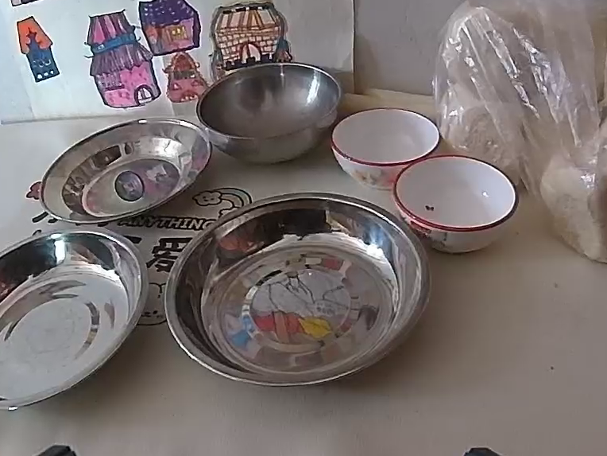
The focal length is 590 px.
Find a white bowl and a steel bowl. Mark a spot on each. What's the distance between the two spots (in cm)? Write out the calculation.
White bowl: at (454, 200), depth ≈ 40.9 cm
Steel bowl: at (299, 290), depth ≈ 39.0 cm
Gap in the image plane ≈ 13.1 cm
Depth gap = 40.9 - 39.0 = 1.9 cm
Total distance = √(gap in the image plane² + depth gap²) = √(13.1² + 1.9²) = 13.2 cm
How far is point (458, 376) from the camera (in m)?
0.335
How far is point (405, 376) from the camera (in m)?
0.342
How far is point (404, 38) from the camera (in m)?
0.477
